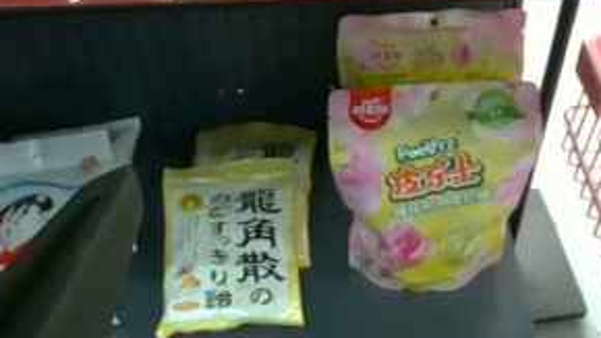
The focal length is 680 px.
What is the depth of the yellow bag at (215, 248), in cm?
64.3
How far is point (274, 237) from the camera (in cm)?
65.4
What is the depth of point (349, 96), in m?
0.54
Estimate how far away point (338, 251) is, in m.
0.67
